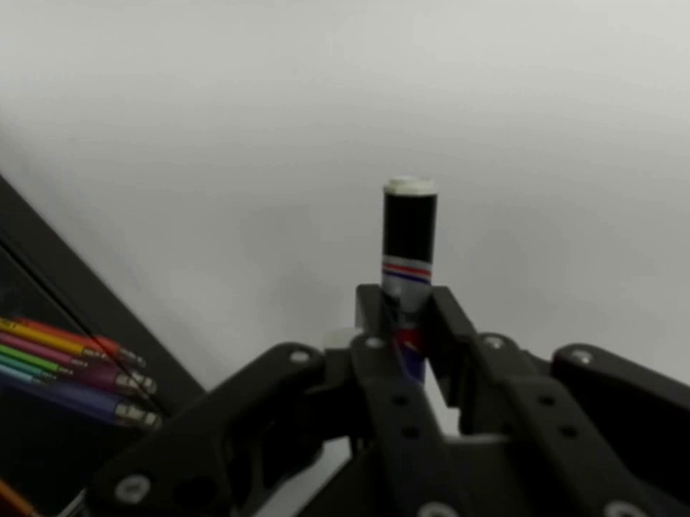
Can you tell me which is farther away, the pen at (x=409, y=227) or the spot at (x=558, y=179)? spot at (x=558, y=179)
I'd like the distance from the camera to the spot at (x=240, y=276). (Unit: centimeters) 22.2
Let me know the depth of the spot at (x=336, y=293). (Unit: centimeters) 22.4
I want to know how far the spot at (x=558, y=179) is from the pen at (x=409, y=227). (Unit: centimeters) 9.4
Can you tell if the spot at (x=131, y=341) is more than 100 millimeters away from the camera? Yes.
